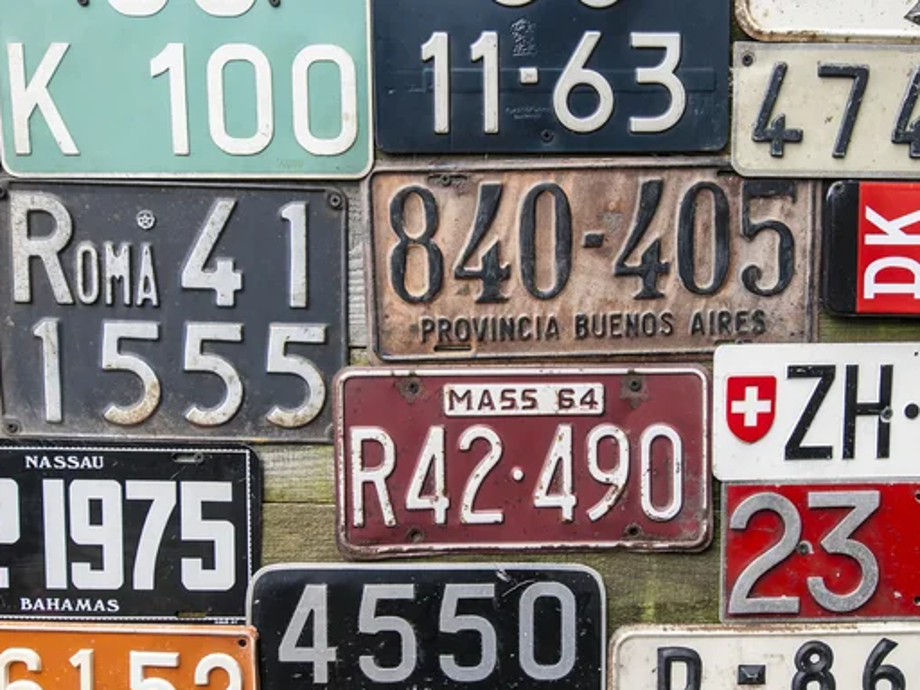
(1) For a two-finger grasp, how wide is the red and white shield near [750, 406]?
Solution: 0.043 meters.
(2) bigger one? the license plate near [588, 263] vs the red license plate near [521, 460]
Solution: The license plate.
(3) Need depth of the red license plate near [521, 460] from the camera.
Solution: 0.969 meters.
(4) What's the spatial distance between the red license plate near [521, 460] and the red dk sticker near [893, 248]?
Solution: 0.355 meters.
